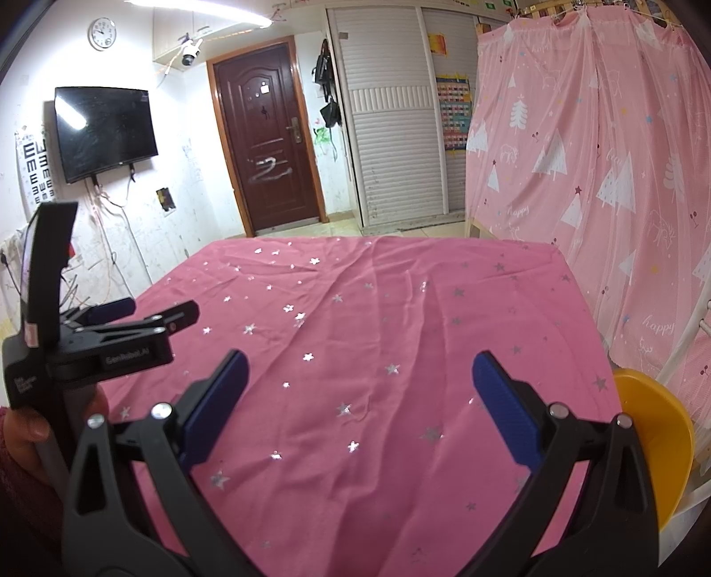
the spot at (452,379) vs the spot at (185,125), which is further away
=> the spot at (185,125)
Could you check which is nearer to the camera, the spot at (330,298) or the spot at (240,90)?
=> the spot at (330,298)
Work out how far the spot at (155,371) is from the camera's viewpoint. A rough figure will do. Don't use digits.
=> one hundred ninety-five millimetres
